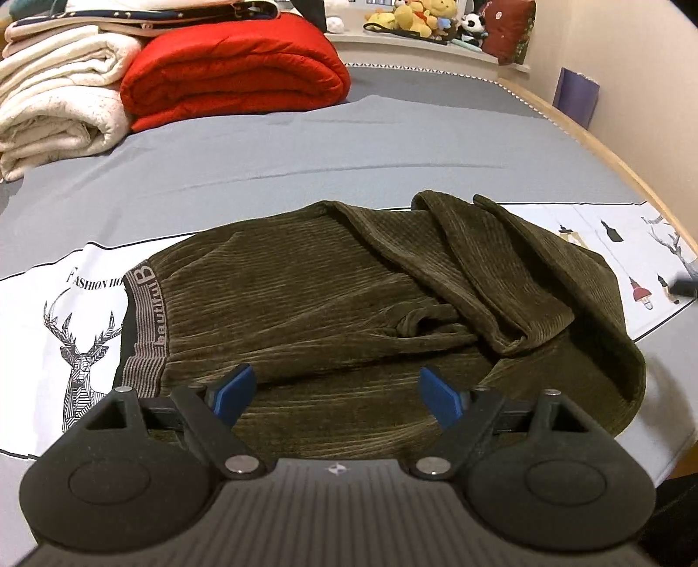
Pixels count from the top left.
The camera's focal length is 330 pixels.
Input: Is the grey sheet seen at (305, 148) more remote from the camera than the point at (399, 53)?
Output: No.
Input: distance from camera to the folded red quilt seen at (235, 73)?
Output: 56.8 cm.
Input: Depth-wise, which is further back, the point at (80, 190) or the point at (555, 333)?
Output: The point at (80, 190).
